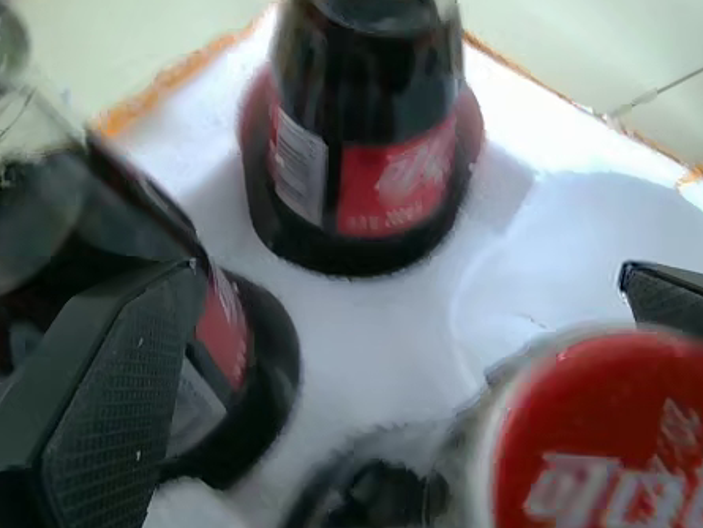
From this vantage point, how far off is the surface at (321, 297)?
The depth is 18.2 cm.
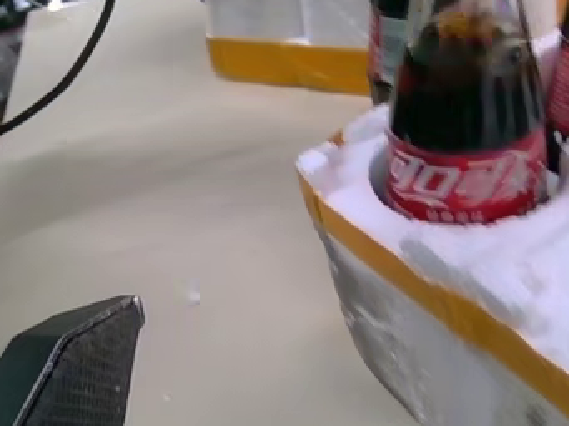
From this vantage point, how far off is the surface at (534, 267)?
The depth is 18.4 cm.
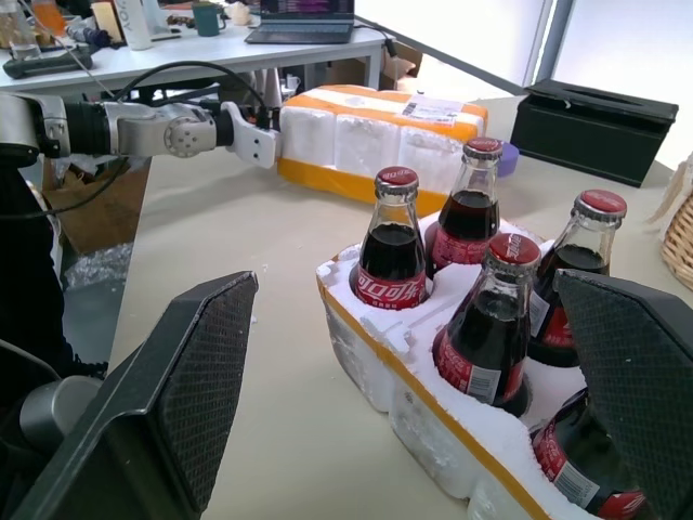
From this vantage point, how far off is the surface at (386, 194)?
The depth is 26.7 cm.
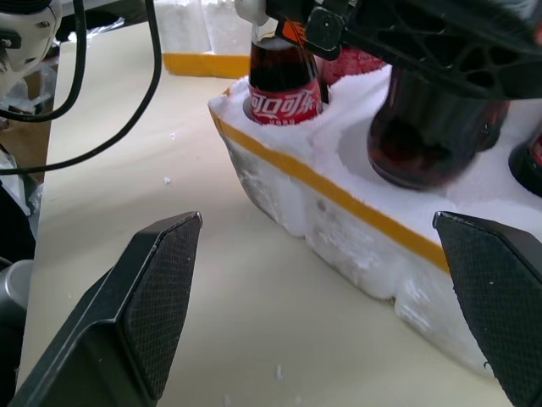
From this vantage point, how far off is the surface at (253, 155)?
The depth is 23.0 cm.
